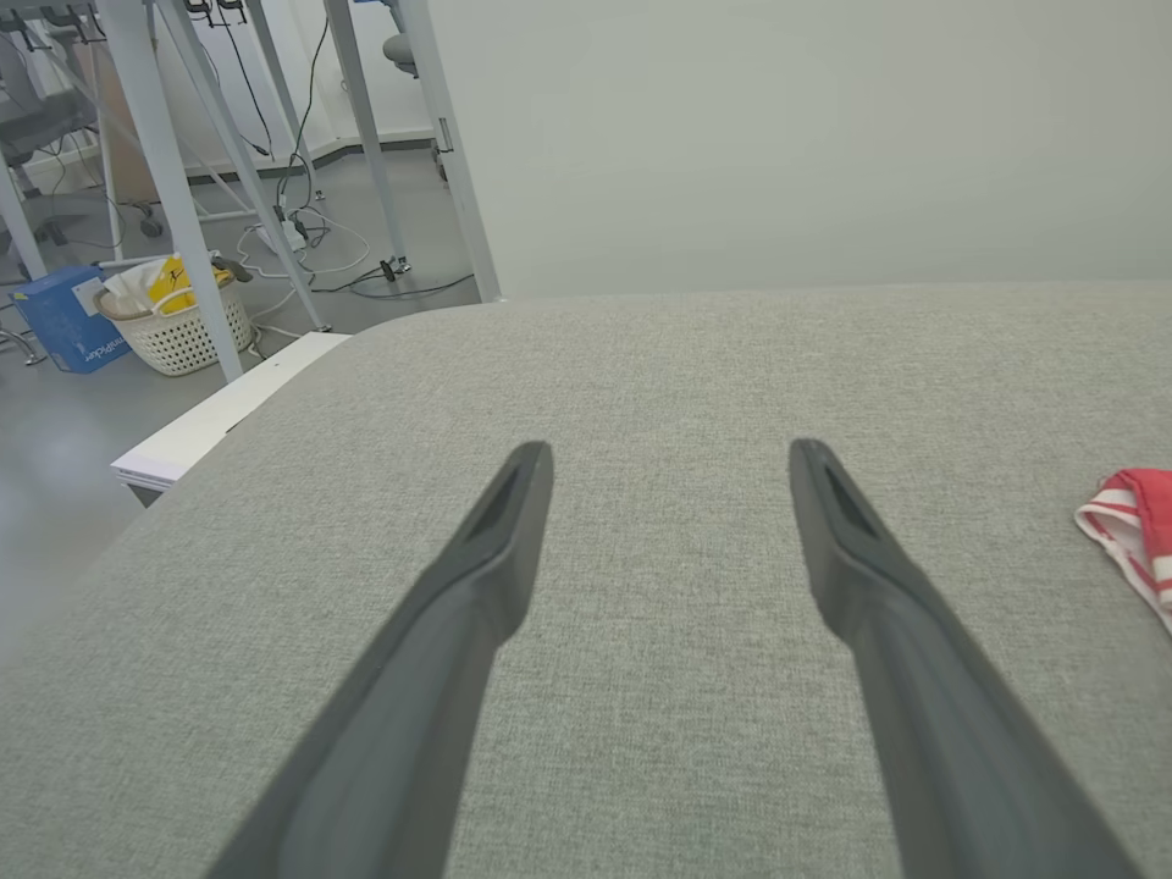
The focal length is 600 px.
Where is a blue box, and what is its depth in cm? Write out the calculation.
Position in the image: (81, 340)
Edge pixels: (51, 272), (92, 370)
Apparent size = √((92 − 51)² + (370 − 272)²) = 106 px
Real size ≈ 23.1 cm
Distance from the camera = focal length × real size ÷ apparent size = 600 × 23.1 ÷ 106 = 130.8 cm
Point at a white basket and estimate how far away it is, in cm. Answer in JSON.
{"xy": [167, 337], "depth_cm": 123.5}
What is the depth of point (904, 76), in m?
0.541
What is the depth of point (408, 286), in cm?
155.0
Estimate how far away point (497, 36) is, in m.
0.583
